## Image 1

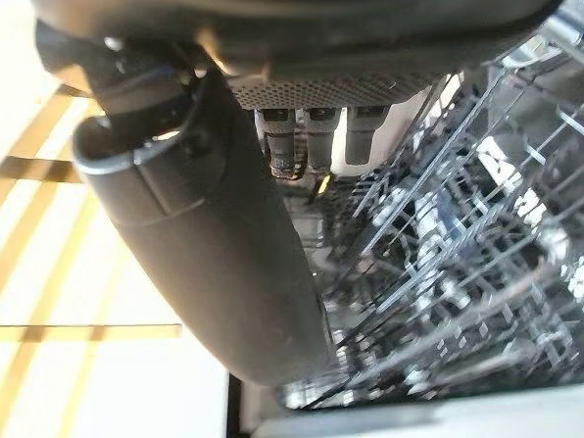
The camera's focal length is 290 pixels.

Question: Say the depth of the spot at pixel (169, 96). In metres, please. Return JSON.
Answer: {"estimate_m": 0.046}

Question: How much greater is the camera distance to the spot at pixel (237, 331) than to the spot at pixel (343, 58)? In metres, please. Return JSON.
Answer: {"estimate_m": 0.030}

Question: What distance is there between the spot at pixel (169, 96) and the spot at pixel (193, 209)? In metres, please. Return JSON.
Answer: {"estimate_m": 0.019}

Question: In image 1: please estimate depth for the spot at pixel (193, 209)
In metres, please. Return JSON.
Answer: {"estimate_m": 0.054}

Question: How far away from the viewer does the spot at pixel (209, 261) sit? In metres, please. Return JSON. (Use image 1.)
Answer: {"estimate_m": 0.062}

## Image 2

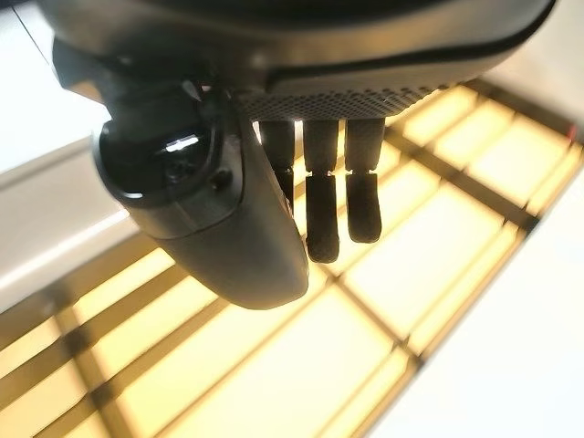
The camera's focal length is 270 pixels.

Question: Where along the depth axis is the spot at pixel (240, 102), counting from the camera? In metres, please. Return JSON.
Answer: {"estimate_m": 0.061}

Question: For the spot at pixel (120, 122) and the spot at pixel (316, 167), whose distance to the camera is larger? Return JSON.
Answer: {"estimate": "spot at pixel (316, 167)"}

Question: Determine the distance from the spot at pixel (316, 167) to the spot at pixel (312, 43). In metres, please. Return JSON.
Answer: {"estimate_m": 0.094}

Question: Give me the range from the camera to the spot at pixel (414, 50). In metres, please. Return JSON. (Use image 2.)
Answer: {"estimate_m": 0.050}

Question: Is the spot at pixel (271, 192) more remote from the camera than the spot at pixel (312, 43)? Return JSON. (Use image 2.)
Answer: {"estimate": true}

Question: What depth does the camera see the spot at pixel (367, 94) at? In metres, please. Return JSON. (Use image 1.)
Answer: {"estimate_m": 0.082}

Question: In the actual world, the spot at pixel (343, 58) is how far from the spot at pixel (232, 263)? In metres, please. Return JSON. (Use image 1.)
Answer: {"estimate_m": 0.044}

